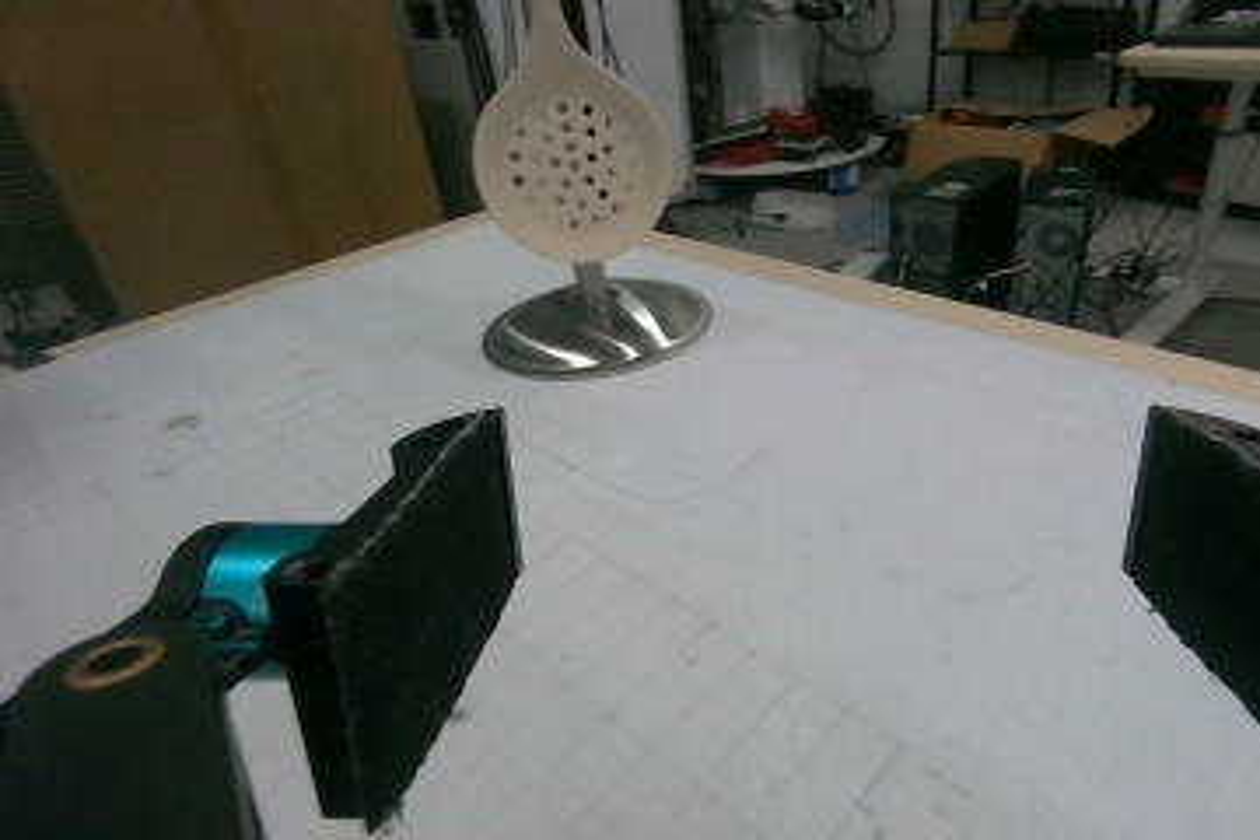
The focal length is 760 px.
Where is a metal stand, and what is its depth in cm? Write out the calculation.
Pixel: (600, 327)
Endpoints: (498, 320), (708, 320)
Span in the image = 708 − 498 = 210 px
Actual span ≈ 13.9 cm
Depth = focal length × actual span ÷ span in the image = 760 × 13.9 ÷ 210 = 50.3 cm
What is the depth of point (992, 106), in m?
2.942
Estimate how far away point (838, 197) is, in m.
2.969
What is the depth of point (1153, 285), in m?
2.004
